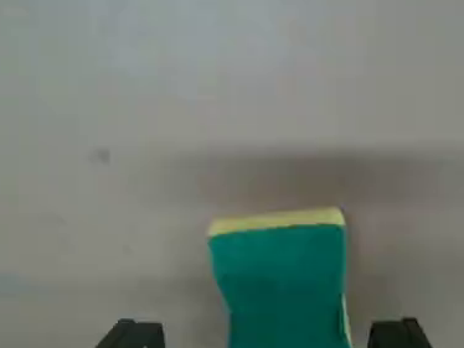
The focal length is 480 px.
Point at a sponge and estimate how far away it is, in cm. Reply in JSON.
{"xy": [278, 261], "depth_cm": 23.6}
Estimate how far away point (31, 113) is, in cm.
24.6
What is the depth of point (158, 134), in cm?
25.0
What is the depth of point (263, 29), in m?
0.24
